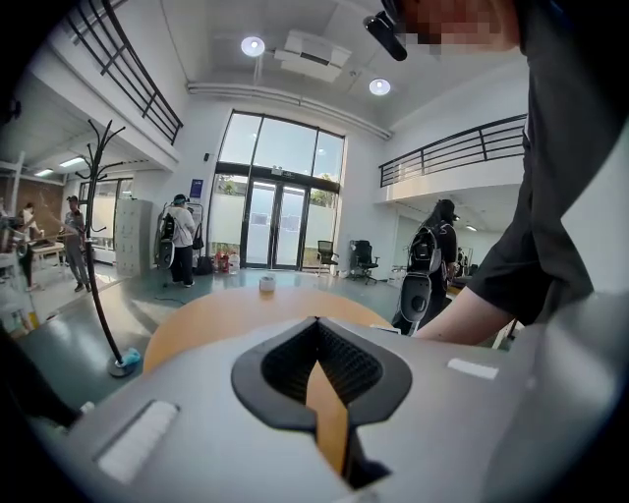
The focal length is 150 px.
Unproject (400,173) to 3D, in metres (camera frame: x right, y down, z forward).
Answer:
(2.304, -2.017, 3.473)

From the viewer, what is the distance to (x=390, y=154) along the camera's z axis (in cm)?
374.3

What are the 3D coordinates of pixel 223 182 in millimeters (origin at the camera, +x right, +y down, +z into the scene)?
(-2228, -1582, 3092)

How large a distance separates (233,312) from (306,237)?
344.1 cm

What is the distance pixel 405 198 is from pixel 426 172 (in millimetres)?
838

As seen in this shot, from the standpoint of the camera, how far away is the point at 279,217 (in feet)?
12.26

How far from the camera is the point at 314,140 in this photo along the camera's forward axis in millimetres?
3688

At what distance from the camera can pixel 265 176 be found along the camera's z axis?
3.42 m

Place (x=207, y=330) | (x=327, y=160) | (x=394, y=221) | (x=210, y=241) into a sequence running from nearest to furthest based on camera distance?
1. (x=207, y=330)
2. (x=210, y=241)
3. (x=327, y=160)
4. (x=394, y=221)

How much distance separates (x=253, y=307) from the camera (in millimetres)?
657

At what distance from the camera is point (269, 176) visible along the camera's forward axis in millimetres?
3451

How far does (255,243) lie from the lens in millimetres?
3627

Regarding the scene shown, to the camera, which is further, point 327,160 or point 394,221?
point 394,221

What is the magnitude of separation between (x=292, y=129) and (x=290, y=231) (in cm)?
289.3

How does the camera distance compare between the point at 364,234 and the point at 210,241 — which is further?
the point at 364,234

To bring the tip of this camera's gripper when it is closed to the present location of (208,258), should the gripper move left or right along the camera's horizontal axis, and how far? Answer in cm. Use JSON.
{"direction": "left", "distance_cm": 221.6}

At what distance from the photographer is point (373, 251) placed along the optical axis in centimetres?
435.2

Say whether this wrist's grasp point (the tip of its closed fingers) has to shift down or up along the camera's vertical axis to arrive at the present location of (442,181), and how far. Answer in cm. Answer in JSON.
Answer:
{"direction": "up", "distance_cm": 139.5}

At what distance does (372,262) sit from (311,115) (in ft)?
15.21

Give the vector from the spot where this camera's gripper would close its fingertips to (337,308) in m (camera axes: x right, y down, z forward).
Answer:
(0.111, 0.283, 0.658)

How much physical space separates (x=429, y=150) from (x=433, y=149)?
0.11 m

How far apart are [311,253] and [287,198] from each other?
1608 millimetres

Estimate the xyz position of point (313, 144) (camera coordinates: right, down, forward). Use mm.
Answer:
(-74, -2892, 3694)

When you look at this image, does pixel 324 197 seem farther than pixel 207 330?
Yes

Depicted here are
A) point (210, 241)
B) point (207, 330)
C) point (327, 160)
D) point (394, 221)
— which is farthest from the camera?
point (394, 221)

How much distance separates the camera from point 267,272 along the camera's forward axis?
3548 mm

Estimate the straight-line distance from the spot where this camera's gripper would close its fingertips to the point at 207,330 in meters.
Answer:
0.57
